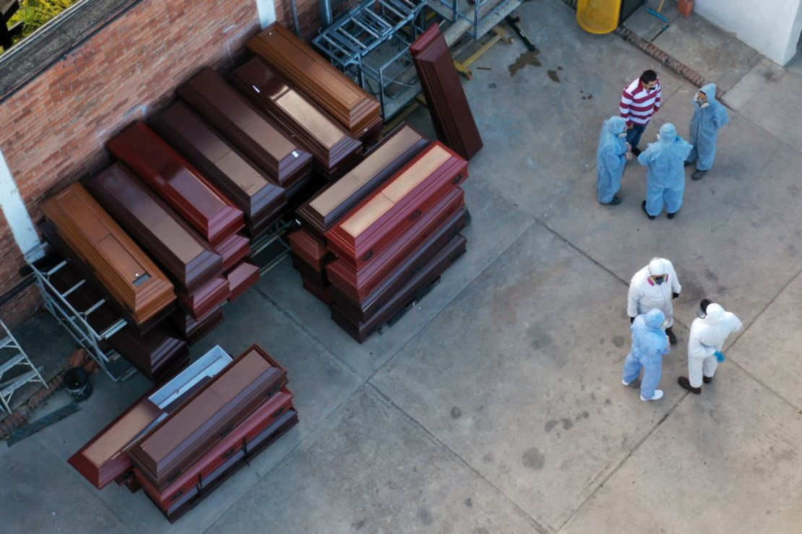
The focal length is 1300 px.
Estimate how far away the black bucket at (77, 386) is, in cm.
1359.4
